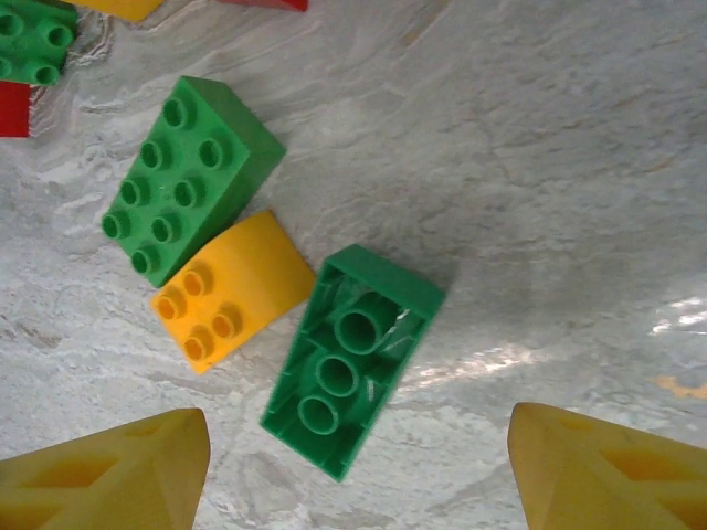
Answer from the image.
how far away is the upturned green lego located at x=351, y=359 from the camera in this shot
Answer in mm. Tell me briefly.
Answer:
The camera sees the upturned green lego located at x=351, y=359 at a depth of 120 millimeters.
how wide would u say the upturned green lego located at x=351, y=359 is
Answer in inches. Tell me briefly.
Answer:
The real width of the upturned green lego located at x=351, y=359 is roughly 1.2 inches.
